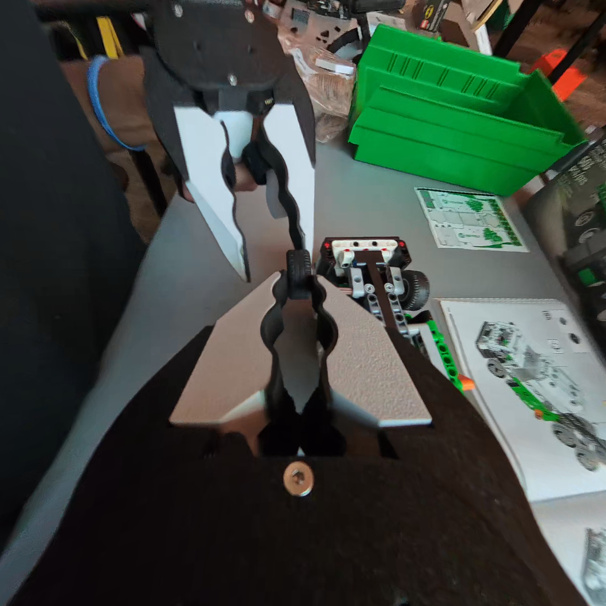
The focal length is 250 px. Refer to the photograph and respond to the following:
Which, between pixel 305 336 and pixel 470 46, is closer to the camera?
pixel 305 336

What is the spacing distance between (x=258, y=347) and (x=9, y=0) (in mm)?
232

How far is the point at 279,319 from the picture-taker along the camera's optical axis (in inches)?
4.15

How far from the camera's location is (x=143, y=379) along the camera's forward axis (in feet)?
0.700

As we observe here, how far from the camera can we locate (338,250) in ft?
0.647

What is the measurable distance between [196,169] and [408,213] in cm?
30.8

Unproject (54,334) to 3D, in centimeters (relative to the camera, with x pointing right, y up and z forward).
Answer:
(-16.0, -2.0, 16.4)

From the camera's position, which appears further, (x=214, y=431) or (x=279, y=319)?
(x=279, y=319)

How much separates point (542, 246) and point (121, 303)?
54.2cm

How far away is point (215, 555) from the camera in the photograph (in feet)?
0.133

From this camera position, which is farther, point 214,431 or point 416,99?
point 416,99

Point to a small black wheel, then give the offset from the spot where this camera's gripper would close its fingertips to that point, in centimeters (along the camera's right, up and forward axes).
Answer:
(297, 275), offset (-0.2, 0.0, -0.9)

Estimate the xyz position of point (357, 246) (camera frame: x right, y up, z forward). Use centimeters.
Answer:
(4.3, 4.5, 20.2)

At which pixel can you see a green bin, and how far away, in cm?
(459, 131), 33.6 cm

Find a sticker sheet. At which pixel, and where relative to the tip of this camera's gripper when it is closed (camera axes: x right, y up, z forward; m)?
(469, 219), offset (0.247, 0.108, 0.225)

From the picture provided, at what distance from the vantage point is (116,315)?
0.752 feet

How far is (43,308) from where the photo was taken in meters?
0.155

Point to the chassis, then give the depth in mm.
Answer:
(377,278), 189 mm

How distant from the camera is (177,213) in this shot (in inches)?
11.74

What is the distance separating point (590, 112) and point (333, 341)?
426.6cm

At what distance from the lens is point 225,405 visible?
0.067 metres
